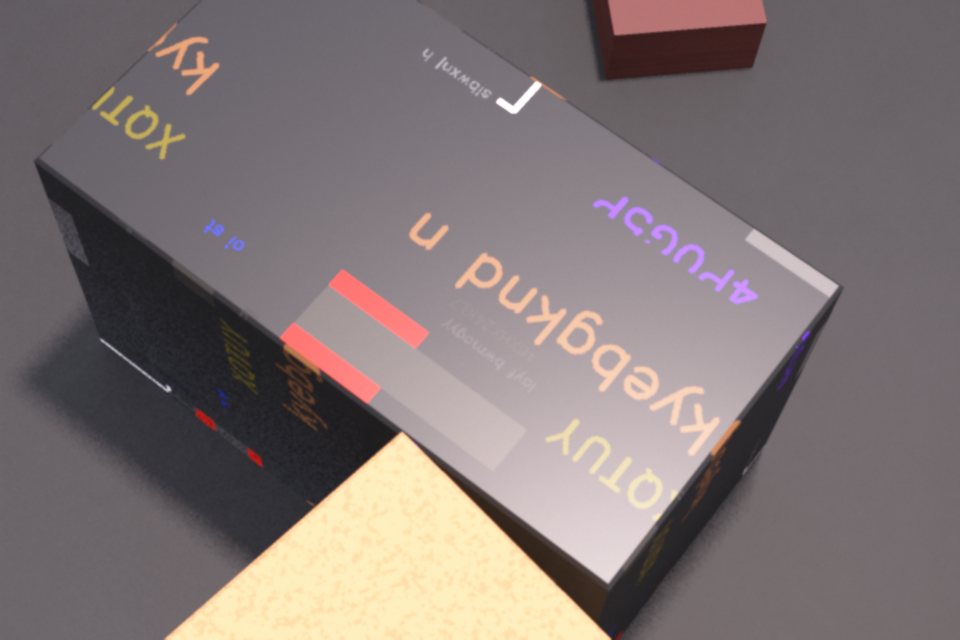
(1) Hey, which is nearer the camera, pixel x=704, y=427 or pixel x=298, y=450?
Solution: Pixel x=704, y=427.
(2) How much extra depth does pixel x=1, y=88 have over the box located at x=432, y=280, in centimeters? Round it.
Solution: About 11 cm.
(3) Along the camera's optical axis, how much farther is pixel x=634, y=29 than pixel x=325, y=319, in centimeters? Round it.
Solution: About 10 cm.
